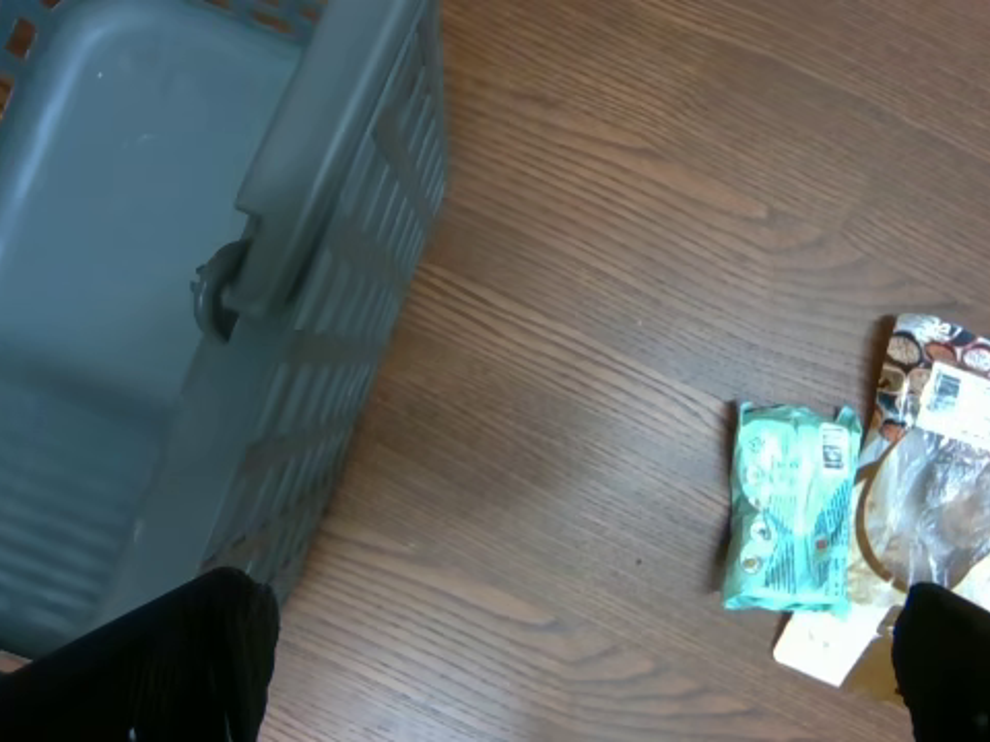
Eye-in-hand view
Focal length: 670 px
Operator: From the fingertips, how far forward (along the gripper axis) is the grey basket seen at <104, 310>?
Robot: Roughly 280 mm
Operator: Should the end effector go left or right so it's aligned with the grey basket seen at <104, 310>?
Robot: Left
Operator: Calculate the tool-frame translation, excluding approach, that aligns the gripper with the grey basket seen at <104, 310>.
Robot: Left by 267 mm / down by 61 mm
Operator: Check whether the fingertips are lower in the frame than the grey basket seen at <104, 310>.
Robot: Yes
